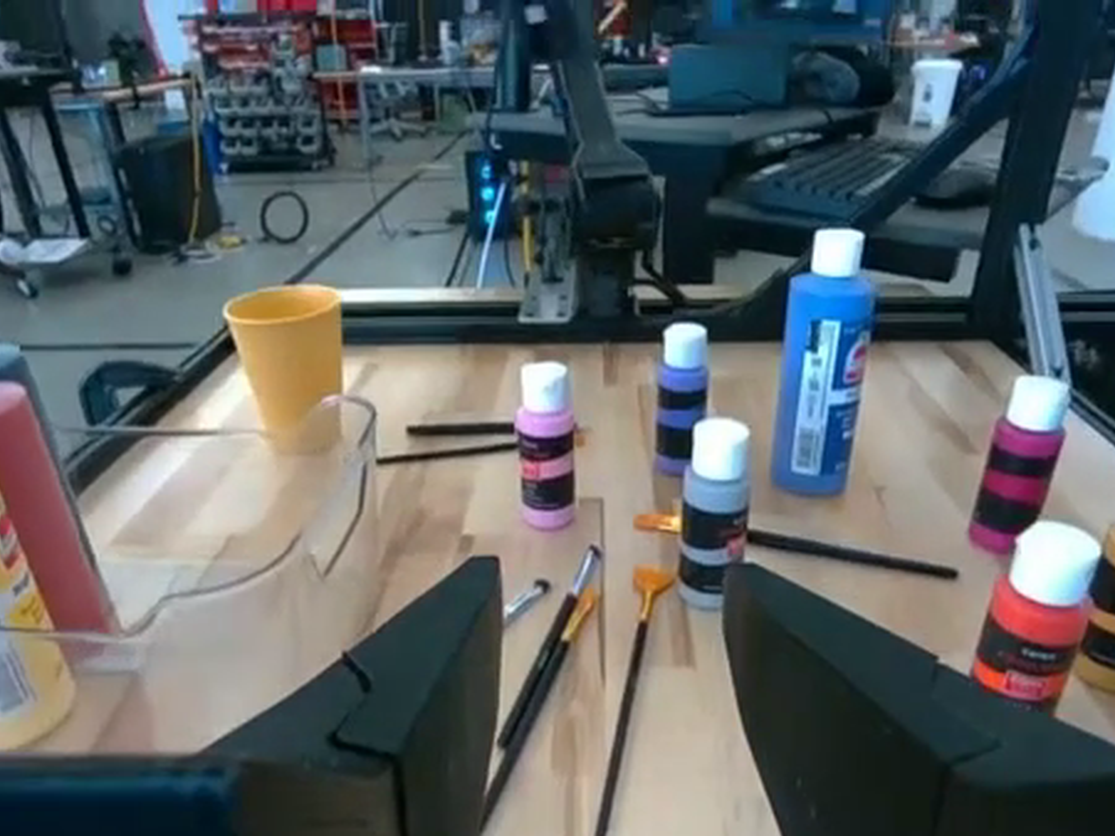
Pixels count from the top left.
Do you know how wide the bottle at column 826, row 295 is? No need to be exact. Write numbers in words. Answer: Two inches
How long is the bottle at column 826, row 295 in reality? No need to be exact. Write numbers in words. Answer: Six inches
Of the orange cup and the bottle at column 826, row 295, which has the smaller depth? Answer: The bottle
